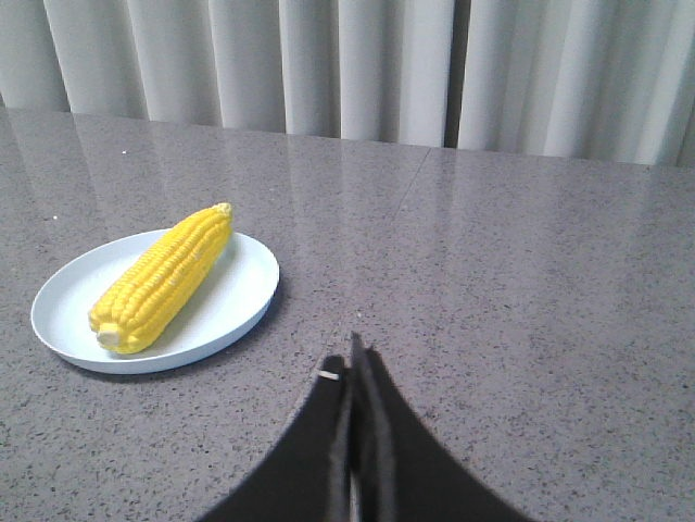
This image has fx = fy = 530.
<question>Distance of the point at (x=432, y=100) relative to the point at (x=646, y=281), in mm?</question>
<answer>386 mm.</answer>
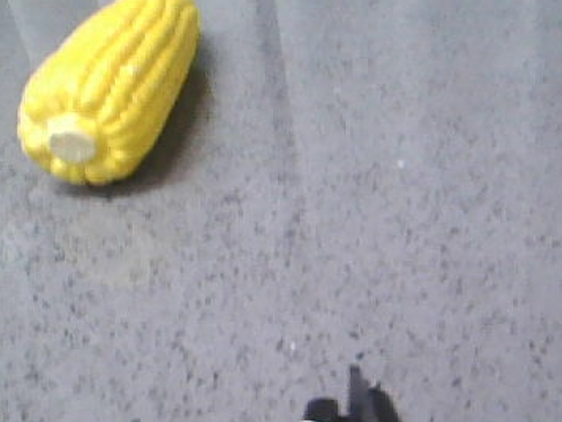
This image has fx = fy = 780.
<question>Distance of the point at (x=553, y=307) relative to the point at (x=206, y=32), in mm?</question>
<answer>311 mm.</answer>
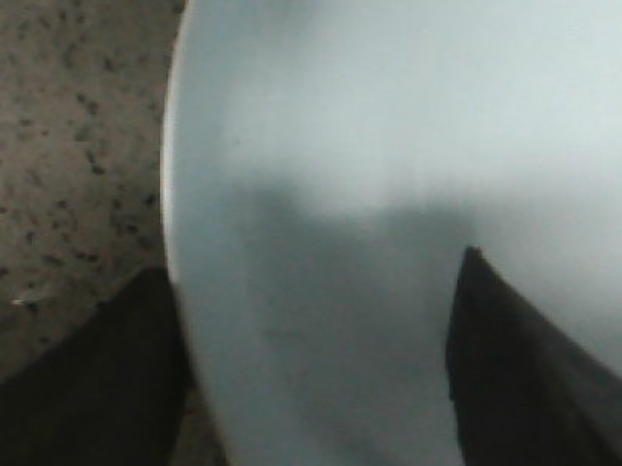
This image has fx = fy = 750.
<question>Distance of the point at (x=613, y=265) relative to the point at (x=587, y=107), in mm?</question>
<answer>28 mm.</answer>
